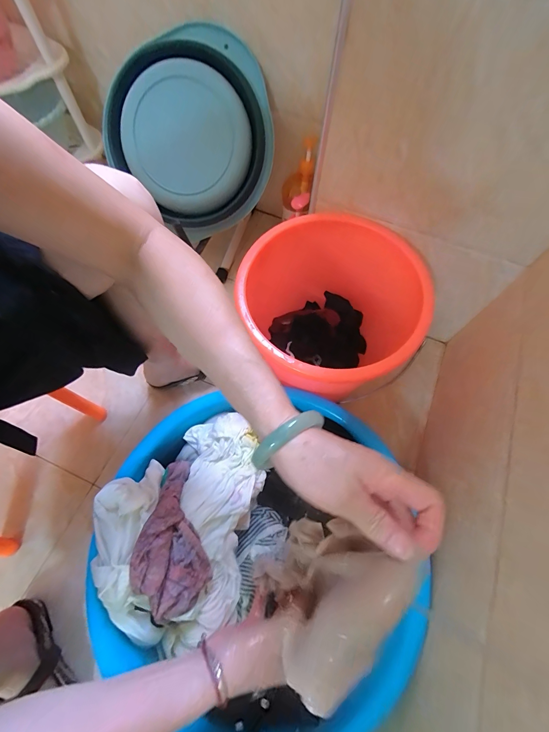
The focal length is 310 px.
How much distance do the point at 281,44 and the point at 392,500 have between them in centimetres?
85.0

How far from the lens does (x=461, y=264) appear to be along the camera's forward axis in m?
0.607

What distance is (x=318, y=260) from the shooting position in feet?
2.168

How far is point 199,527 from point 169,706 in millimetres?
190

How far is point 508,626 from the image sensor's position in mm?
318

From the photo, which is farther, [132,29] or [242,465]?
[132,29]

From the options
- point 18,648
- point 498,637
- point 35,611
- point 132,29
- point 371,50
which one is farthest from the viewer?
point 132,29

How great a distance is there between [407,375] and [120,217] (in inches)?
29.85

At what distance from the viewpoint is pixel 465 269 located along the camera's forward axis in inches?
24.25

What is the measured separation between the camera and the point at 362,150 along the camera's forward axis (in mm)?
522

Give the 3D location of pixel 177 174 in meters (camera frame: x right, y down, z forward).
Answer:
(-0.218, -0.432, 0.709)

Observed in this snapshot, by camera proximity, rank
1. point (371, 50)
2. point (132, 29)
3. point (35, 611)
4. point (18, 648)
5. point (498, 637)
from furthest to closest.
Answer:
point (132, 29)
point (35, 611)
point (18, 648)
point (371, 50)
point (498, 637)

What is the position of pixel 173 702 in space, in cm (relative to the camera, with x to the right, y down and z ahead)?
(-8.5, 28.2, 26.3)

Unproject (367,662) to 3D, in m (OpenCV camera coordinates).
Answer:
(0.066, 0.210, 0.223)

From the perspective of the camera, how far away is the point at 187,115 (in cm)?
67.0

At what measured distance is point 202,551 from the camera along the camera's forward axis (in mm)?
443

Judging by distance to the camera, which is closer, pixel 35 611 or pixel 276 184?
pixel 35 611

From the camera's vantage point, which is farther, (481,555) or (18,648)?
(18,648)

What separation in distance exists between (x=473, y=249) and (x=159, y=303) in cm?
56.3

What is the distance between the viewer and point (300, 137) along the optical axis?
2.310ft

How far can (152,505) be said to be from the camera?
17.65 inches

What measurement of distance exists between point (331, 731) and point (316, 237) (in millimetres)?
750

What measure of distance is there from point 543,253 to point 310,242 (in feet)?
1.306
